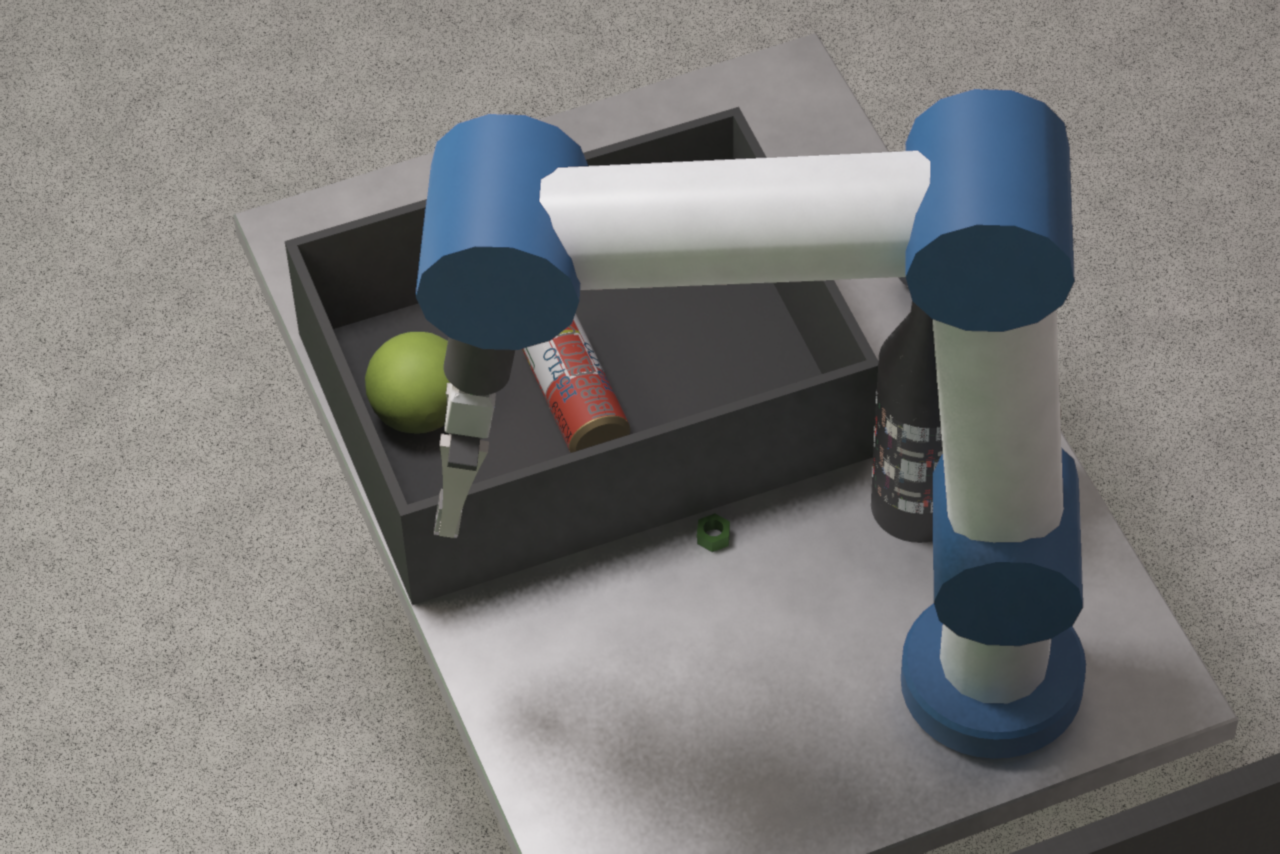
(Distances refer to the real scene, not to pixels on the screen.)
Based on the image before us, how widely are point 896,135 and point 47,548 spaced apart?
3.516 feet

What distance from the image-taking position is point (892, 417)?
2.663 meters

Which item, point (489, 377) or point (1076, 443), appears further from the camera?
point (1076, 443)

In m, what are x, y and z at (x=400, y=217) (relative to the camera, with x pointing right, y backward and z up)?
(-0.197, -2.843, 0.172)

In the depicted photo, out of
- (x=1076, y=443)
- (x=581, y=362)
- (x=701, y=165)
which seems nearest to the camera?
(x=701, y=165)

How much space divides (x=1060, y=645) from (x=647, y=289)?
1.658ft

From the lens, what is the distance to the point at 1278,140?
154.42 inches

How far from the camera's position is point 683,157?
2.917 m

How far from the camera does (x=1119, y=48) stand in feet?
13.174

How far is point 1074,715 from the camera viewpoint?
8.725 feet

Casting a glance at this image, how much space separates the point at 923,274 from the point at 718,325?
0.705 m

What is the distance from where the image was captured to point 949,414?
7.834 feet

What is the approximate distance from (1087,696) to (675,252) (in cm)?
62.2

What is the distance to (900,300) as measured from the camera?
2929 millimetres

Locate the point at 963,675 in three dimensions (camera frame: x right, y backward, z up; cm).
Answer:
(24.5, -262.3, -18.8)

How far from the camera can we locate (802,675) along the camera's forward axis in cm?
269.8

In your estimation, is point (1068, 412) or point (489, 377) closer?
point (489, 377)
